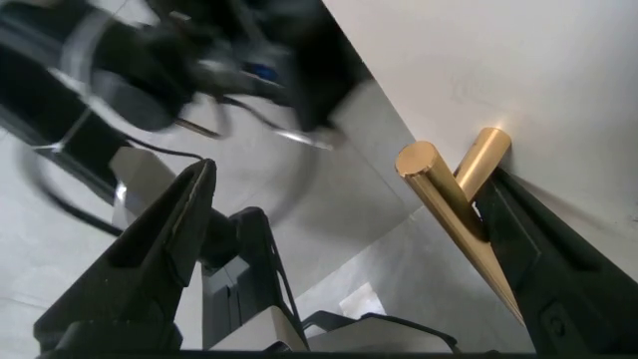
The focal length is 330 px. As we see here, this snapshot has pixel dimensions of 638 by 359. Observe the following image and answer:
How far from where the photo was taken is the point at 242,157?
0.733 m

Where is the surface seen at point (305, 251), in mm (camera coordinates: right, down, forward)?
(-39, 223, 994)

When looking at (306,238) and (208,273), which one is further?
(306,238)

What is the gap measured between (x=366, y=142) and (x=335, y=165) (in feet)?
0.301

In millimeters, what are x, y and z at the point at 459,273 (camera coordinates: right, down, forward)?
(384, 259, 885)

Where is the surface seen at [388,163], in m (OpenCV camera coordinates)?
(0.176, -0.040, 0.821)

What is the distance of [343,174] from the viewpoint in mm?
805

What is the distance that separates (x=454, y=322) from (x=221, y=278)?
24.47 inches

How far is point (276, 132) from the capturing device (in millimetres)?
701

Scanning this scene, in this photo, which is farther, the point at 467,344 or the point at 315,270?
the point at 315,270

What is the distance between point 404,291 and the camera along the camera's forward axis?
97.0cm

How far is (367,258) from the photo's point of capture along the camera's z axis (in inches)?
43.58

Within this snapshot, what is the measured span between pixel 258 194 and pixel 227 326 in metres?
0.375

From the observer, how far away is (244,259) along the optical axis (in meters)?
0.541

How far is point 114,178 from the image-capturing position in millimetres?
392

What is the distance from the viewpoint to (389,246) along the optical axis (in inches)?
41.93

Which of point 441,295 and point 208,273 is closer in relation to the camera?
point 208,273

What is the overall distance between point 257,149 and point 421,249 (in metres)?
0.593

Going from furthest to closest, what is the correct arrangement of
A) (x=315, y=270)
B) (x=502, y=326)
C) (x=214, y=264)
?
(x=315, y=270) > (x=502, y=326) > (x=214, y=264)

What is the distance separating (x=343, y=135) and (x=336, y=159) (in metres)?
0.060

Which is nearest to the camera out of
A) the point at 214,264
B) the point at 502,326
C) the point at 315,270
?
the point at 214,264

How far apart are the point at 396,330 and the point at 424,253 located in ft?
1.356

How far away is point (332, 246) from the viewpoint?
3.292 feet
